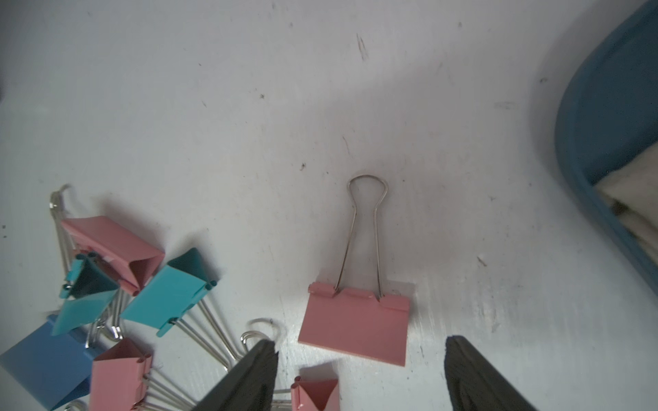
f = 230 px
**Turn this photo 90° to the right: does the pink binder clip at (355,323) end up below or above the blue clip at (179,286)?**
below

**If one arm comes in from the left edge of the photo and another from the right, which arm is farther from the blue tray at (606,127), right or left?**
left

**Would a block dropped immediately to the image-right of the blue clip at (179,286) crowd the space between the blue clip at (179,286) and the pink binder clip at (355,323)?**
yes

